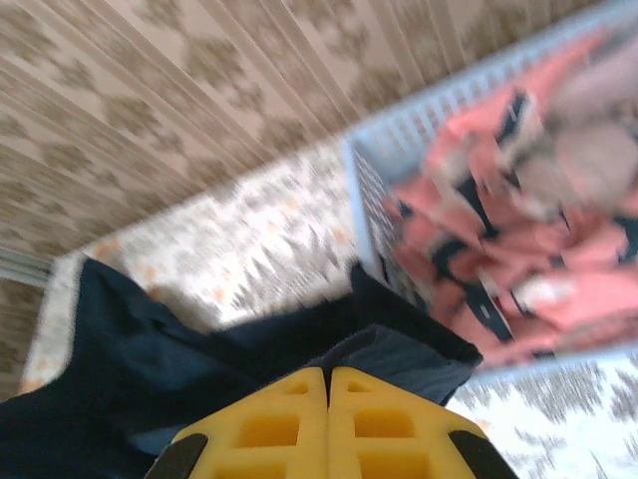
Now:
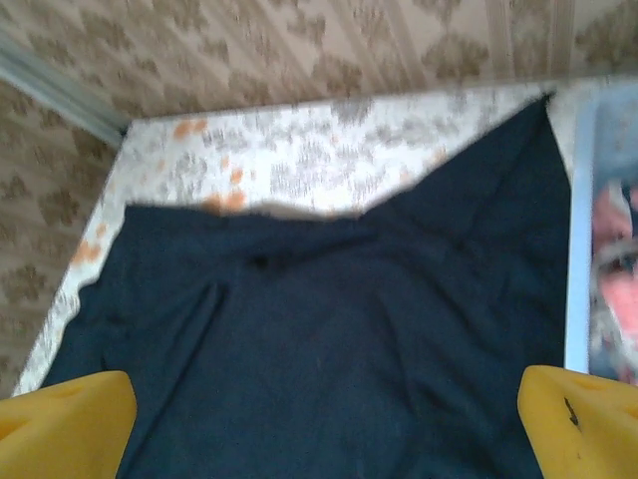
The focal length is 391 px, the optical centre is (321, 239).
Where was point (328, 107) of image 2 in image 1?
[208, 196]
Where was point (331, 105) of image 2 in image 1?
[210, 194]
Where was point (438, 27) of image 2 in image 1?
[257, 117]
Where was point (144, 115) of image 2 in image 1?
[64, 251]
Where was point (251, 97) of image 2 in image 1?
[149, 207]
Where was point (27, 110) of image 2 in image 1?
out of view
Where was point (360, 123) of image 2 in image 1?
[233, 200]
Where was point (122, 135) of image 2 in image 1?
[47, 274]
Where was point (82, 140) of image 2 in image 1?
[11, 291]
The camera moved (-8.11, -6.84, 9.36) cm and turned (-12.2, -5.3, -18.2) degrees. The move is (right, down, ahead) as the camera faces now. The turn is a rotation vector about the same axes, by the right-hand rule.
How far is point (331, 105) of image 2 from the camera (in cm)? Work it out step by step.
In image 1: (210, 194)
Lens distortion: small
With the camera's turn undone = (210, 194) rotated by (12.2, 5.3, 18.2) degrees = (276, 81)
Shift in x = 276 - 331 = -55 px
Pixels from centre = 276 - 321 = -45 px
Depth = (focal length * move right - pixels from centre * move ahead) / shift = (391 * (-8.11) - (-45) * 9.36) / (-55) = (-3171.01 - (-421.2)) / (-55) = -2749.81 / (-55) = 50.0 cm
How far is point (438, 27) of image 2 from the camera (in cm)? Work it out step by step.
In image 1: (257, 117)
Lens distortion: small
With the camera's turn undone = (257, 117) rotated by (12.2, 5.3, 18.2) degrees = (348, 10)
Shift in x = 348 - 438 = -90 px
Pixels from centre = 348 - 321 = 27 px
Depth = (focal length * move right - pixels from centre * move ahead) / shift = (391 * (-8.11) - 27 * 9.36) / (-90) = (-3171.01 - 252.72) / (-90) = -3423.73 / (-90) = 38.0 cm
